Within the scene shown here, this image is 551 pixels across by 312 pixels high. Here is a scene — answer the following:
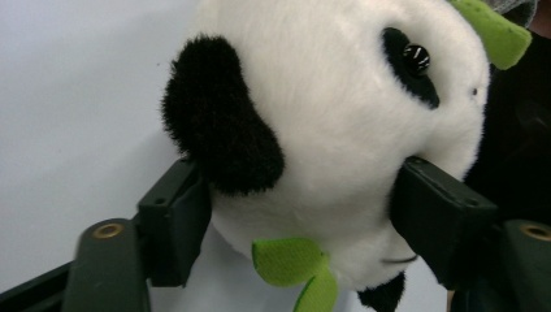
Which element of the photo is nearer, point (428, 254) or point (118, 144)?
point (428, 254)

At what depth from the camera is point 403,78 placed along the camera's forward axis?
0.331 ft

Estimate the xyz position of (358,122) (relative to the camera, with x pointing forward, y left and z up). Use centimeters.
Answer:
(9.6, -2.8, 1.1)

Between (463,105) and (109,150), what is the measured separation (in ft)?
0.50

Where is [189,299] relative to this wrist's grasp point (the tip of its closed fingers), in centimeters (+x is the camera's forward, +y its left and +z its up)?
(1.4, 4.9, -5.8)

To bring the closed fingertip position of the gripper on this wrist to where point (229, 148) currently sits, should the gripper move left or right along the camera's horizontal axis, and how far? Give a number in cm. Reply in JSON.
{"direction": "left", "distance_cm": 2.5}

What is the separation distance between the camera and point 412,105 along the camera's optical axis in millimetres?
101

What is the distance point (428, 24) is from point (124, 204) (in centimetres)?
14.1

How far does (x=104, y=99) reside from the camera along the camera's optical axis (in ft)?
0.46

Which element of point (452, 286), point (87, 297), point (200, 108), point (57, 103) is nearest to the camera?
point (87, 297)

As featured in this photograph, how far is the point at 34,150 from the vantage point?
0.376 ft

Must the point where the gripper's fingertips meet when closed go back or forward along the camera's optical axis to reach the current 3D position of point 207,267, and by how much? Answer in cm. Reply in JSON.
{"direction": "forward", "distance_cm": 2.4}

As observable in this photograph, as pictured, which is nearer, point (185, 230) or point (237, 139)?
point (185, 230)

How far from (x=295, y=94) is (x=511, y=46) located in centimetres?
12.2

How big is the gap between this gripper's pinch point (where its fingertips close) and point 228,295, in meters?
0.07

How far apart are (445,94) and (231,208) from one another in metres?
0.09

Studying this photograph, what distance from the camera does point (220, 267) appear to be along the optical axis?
0.14 meters

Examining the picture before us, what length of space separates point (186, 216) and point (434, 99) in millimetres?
98

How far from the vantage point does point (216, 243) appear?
0.14 meters

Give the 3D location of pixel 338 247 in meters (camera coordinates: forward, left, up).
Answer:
(0.099, -0.022, -0.032)

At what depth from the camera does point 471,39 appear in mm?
110

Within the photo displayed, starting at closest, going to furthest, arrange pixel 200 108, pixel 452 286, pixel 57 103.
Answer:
1. pixel 452 286
2. pixel 200 108
3. pixel 57 103

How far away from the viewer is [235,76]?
0.10m

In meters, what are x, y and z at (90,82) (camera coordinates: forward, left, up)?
(0.138, 0.092, 0.036)

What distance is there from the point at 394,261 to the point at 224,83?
9.2cm

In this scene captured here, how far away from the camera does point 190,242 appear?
0.255 ft

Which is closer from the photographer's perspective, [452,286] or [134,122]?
[452,286]
